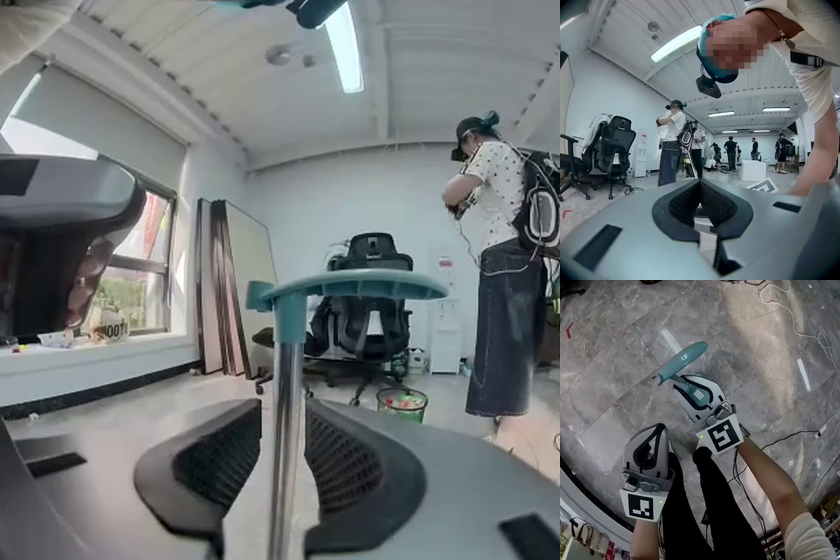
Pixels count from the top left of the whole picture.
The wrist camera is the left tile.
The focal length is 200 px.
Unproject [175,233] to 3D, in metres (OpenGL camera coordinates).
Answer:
(-1.220, 0.556, -2.244)

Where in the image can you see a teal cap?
(350,287)

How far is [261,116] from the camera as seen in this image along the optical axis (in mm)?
2420

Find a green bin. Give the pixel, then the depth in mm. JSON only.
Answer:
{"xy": [402, 403], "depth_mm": 790}

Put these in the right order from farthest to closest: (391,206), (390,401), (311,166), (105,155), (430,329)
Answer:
(311,166) > (391,206) > (430,329) > (105,155) > (390,401)

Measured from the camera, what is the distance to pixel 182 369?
70.98 inches

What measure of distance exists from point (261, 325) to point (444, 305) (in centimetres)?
198.1

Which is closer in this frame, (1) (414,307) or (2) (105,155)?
(2) (105,155)

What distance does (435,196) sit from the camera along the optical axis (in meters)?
2.126

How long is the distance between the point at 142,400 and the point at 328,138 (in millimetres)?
3762

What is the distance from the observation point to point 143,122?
1812 millimetres

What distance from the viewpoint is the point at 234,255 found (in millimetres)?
2148

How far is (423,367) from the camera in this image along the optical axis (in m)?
1.840

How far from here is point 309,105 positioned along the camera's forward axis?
2207 millimetres

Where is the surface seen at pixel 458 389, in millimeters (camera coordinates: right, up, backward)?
(1560, -911, -1322)

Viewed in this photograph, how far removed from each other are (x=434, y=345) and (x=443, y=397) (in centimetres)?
67.4

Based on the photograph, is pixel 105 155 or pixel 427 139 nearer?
pixel 105 155

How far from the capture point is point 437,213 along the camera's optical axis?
2106 millimetres

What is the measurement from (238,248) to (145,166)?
1.406 m
